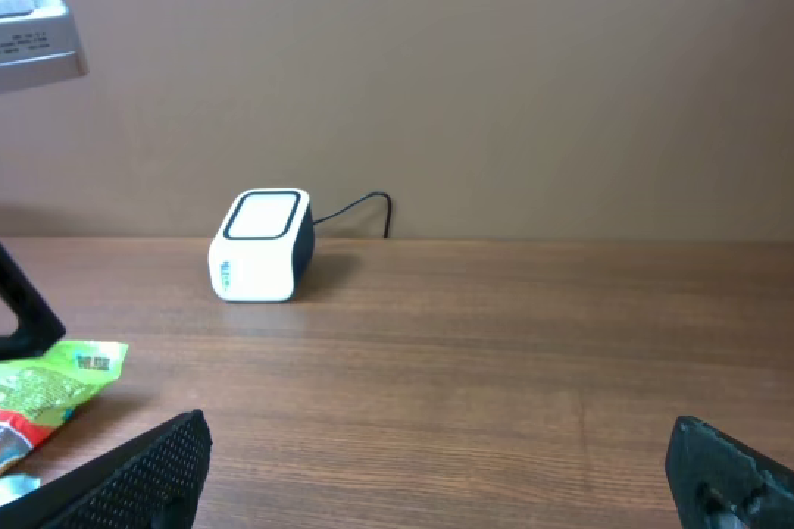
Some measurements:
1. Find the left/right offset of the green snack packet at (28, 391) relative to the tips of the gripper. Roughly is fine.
left by 29 centimetres
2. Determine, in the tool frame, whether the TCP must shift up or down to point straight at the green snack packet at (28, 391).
down
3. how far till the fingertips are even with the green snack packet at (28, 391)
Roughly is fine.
19 centimetres
